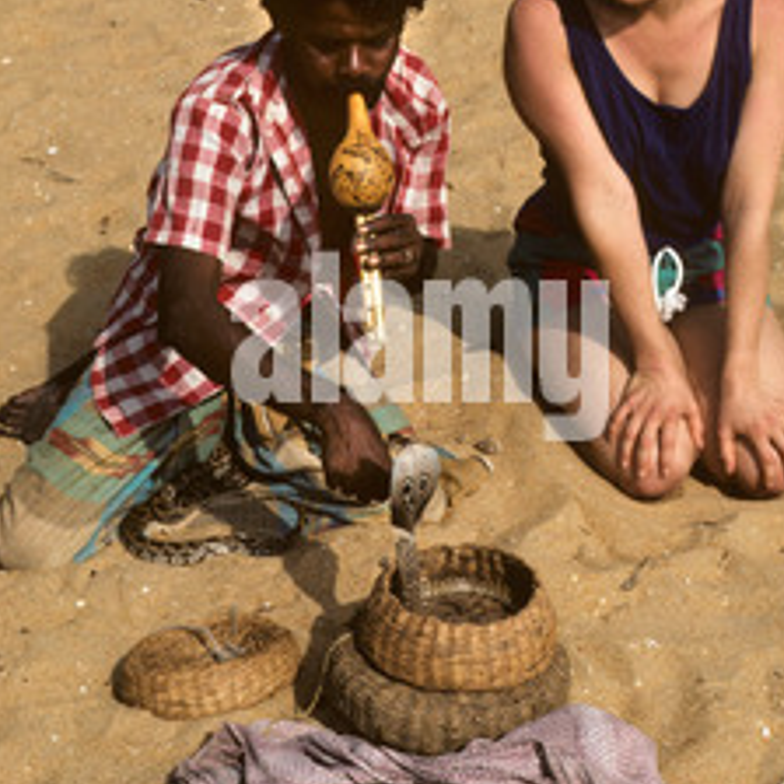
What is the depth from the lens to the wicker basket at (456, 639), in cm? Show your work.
Edges: (354, 619), (556, 619)
Real span parallel to the image plane ≈ 39.2 cm
Span in pixels = 556 − 354 = 202 px
Focal length ≈ 1550 px
Depth = focal length × real span / span in pixels = 1550 × 39.2 / 202 = 300.8 cm
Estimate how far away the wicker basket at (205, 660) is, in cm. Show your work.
Edges: (111, 692), (299, 648)
Real span parallel to the image plane ≈ 40.3 cm
Span in pixels = √((299 − 111)² + (692 − 648)²) = 193 px
Depth = focal length × real span / span in pixels = 1550 × 40.3 / 193 = 323.7 cm
